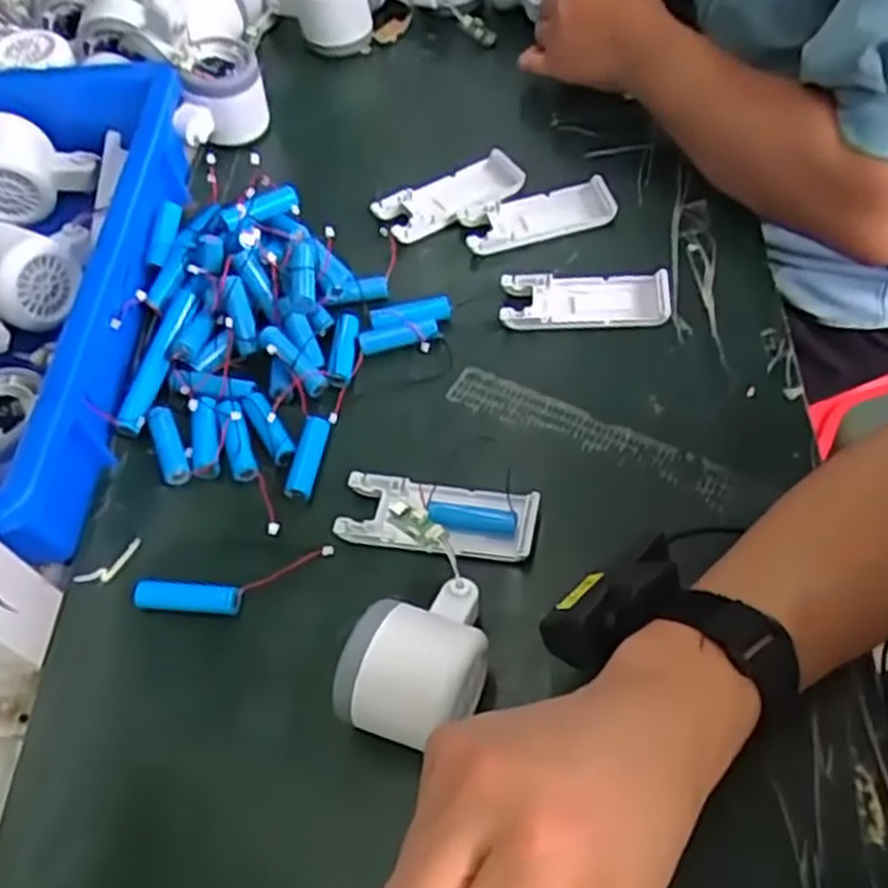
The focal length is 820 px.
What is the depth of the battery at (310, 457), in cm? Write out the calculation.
Opposite edges: (319, 415), (294, 498)
True size ≈ 4.8 cm
Apparent size = sqrt((319 - 294)^2 + (498 - 415)^2) = 87 px
Distance = focal length * true size / apparent size = 820 * 4.8 / 87 = 45.2 cm
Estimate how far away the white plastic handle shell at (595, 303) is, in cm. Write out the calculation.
Opposite edges: (498, 312), (672, 306)
True size ≈ 10.9 cm
Apparent size = sqrt((672 - 498)^2 + (312 - 306)^2) = 174 px
Distance = focal length * true size / apparent size = 820 * 10.9 / 174 = 51.4 cm
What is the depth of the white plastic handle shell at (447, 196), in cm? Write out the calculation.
Opposite edges: (387, 229), (522, 170)
True size ≈ 10.1 cm
Apparent size = sqrt((522 - 387)^2 + (229 - 170)^2) = 147 px
Distance = focal length * true size / apparent size = 820 * 10.1 / 147 = 56.3 cm
